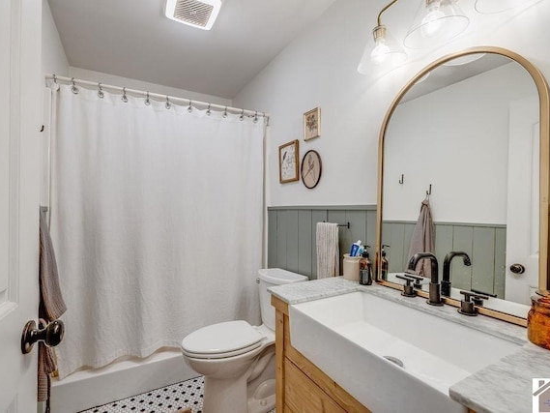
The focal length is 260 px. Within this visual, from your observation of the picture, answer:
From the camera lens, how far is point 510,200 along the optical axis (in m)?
0.88

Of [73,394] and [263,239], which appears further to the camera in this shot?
[263,239]

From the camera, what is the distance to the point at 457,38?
1018mm

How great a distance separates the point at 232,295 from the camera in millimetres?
2051

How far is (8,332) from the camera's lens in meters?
0.46

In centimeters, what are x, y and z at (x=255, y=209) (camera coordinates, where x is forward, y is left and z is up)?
(216, 16, -2)

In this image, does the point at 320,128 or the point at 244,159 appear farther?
the point at 244,159

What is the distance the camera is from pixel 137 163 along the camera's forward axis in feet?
5.78

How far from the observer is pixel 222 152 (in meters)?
2.04

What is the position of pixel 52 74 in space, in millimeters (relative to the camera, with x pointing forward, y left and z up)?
(1547, 1336, 789)

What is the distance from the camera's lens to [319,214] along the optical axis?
1.68 meters

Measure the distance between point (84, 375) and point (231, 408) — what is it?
929mm

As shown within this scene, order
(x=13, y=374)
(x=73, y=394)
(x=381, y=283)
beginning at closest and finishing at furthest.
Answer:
(x=13, y=374) → (x=381, y=283) → (x=73, y=394)

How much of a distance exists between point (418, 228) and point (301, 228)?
32.7 inches

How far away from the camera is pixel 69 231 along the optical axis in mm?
1557

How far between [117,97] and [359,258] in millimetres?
1786

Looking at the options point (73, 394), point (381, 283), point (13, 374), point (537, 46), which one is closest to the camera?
point (13, 374)

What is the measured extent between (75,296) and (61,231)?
40cm

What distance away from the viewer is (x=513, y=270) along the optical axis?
0.87 metres

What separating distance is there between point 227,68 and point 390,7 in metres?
1.41

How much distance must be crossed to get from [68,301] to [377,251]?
179cm

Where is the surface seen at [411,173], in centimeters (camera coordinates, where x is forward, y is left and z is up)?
(117, -59, 14)

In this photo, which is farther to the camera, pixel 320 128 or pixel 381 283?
pixel 320 128
